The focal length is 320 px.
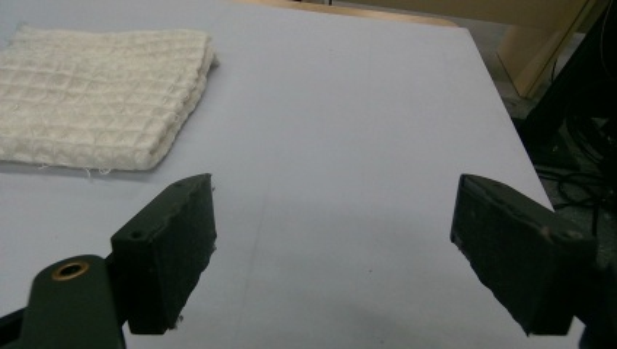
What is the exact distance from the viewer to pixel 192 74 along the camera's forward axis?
0.215m

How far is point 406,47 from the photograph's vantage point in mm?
307

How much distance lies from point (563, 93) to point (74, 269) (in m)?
1.406

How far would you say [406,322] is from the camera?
12.5 cm

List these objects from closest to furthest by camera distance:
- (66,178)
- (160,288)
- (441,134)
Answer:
(160,288) < (66,178) < (441,134)

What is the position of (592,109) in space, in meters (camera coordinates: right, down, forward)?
(0.964, -0.218, 1.062)

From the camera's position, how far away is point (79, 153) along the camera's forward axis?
16.6 centimetres

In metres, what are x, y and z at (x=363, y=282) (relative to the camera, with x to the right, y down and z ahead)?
(0.024, 0.047, 0.136)

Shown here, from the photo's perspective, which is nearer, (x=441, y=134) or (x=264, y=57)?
(x=441, y=134)

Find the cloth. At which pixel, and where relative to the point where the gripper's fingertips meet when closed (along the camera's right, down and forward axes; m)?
(98, 99), offset (-0.137, -0.052, 0.079)

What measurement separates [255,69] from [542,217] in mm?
238

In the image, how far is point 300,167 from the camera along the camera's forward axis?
184 millimetres

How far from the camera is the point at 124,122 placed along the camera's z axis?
17.8cm

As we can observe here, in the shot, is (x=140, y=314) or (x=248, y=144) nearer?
(x=140, y=314)

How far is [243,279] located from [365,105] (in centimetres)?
15.4

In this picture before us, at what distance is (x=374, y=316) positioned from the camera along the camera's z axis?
0.127 metres

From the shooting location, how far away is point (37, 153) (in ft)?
0.552

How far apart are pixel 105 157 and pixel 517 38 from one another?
2.101m
